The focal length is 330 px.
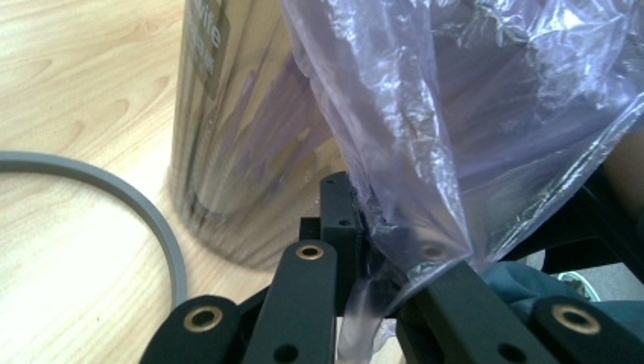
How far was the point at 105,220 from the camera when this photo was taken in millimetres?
243

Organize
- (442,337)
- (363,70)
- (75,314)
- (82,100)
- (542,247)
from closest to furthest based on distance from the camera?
(442,337)
(363,70)
(75,314)
(82,100)
(542,247)

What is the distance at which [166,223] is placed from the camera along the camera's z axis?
249mm

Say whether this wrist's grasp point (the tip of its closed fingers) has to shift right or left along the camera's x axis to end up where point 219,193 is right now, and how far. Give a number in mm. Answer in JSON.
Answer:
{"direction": "left", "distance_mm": 71}

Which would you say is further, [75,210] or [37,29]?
[37,29]

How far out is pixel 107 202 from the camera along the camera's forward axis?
0.818 ft

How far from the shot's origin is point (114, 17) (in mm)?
330

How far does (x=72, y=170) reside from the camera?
0.24 meters

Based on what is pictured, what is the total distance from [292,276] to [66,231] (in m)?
0.24

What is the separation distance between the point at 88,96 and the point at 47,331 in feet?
0.61

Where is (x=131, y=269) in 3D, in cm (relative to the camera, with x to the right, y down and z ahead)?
(-13.8, 6.3, 23.7)

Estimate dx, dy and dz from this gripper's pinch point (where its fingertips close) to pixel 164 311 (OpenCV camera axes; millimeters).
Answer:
(-122, 85, 121)

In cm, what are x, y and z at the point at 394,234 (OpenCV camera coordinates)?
(1.7, 1.2, 7.9)

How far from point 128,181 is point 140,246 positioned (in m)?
0.06

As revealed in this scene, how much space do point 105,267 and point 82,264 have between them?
1.4cm

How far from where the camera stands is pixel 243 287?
0.879ft

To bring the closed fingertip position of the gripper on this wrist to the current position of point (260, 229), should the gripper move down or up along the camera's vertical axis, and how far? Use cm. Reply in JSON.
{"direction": "down", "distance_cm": 2.3}

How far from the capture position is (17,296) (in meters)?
0.20

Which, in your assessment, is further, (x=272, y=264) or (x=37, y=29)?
(x=37, y=29)

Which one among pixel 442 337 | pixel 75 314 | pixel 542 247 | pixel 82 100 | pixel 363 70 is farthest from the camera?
pixel 542 247

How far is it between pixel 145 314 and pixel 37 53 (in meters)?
0.24

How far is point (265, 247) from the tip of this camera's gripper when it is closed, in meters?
0.14

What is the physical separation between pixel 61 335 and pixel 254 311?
8.39 inches

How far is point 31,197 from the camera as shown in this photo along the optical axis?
22.9 centimetres

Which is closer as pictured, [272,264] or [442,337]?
[442,337]

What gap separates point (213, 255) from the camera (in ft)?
0.88

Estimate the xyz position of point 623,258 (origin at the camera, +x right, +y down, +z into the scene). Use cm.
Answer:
(37.8, 9.6, 41.0)
